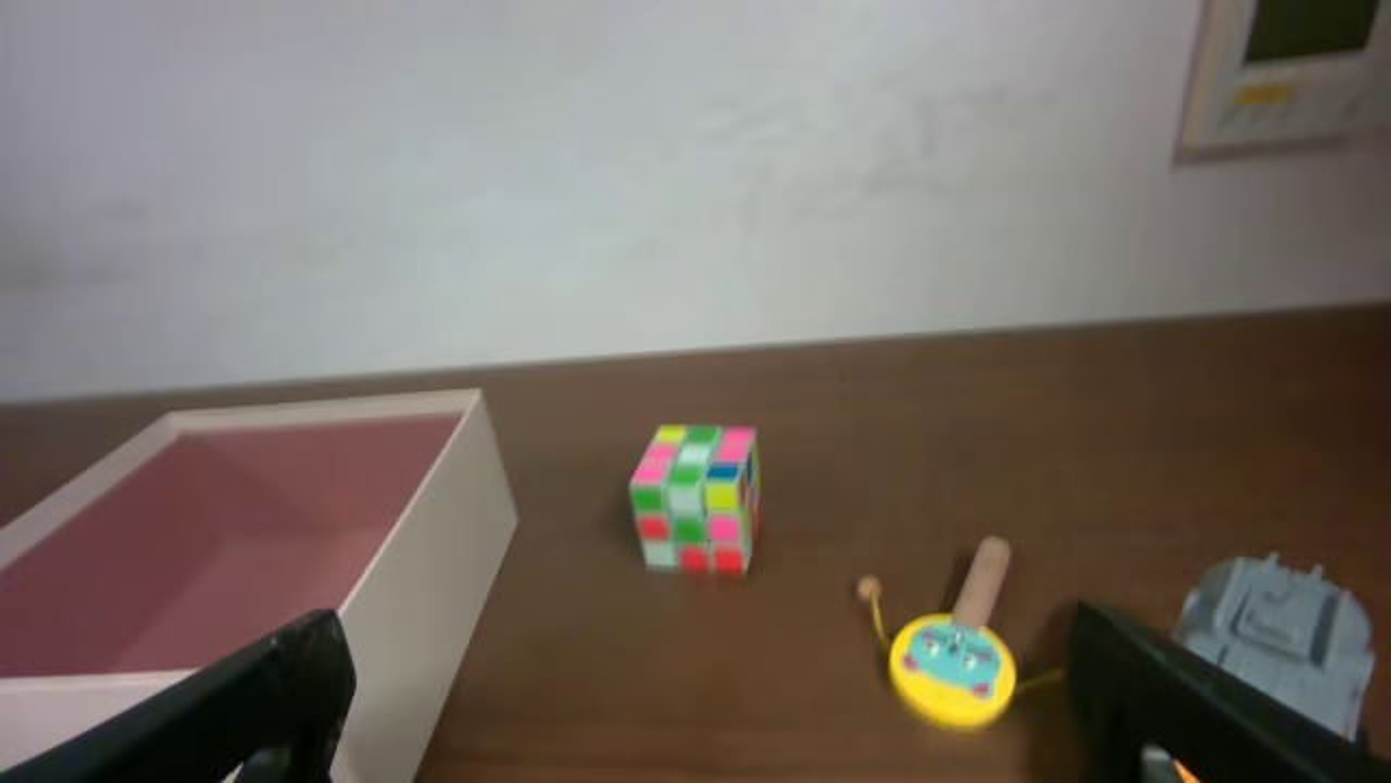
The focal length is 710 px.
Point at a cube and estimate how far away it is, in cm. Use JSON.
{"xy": [698, 486], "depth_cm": 35.5}
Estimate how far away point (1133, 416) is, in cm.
46.9
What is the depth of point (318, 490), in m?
0.425
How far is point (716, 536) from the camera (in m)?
0.365
